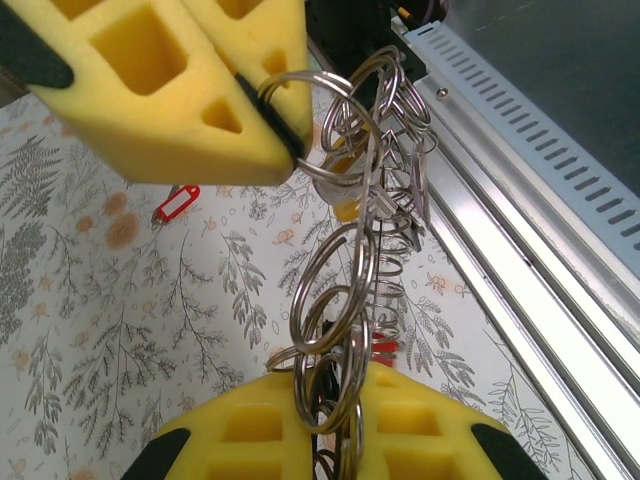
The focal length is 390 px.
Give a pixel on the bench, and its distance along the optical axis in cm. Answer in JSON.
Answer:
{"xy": [100, 329], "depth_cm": 33.9}

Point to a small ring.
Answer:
(311,73)

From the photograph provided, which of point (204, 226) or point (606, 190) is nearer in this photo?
point (606, 190)

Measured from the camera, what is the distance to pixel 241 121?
64 millimetres

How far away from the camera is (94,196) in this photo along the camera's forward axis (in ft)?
1.39

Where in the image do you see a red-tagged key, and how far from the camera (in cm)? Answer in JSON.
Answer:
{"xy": [178, 203], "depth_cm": 37.7}

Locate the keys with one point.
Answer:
[403,135]

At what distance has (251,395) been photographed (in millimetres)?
74

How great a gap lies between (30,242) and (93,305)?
5.44 inches

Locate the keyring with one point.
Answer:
[369, 263]

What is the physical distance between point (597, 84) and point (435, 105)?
127 millimetres

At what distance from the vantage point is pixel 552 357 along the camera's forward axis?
9.28 inches

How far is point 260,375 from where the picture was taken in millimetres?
280

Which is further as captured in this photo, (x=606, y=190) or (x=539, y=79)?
(x=539, y=79)

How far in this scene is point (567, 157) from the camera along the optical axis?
29.0 cm

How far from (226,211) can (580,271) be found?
283 millimetres

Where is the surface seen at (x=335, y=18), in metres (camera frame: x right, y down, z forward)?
(0.012, -0.212, 0.370)

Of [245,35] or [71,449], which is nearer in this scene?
[245,35]

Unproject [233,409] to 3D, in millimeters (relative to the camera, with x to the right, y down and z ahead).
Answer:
(-16, 31, 70)

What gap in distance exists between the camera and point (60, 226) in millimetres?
417

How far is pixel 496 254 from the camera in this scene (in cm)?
27.4

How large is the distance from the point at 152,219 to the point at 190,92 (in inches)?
13.96
